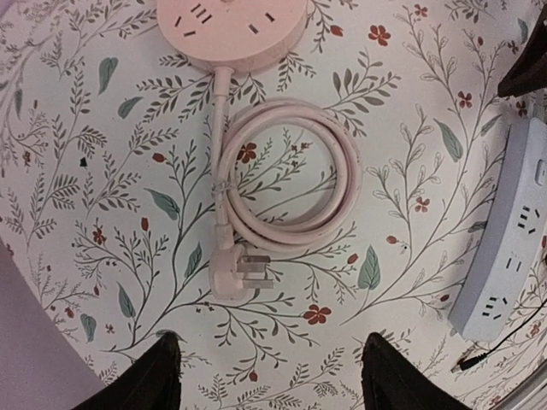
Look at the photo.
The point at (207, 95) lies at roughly 18.9 cm from the camera.
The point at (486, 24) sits 16.4 cm from the camera.
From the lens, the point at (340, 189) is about 18.1 cm away.
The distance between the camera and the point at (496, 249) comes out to 16.1 cm.
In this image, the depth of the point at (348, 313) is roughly 19.9 cm.
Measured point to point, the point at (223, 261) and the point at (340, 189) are 8.5 cm apart.
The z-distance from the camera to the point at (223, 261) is 16.7 cm.
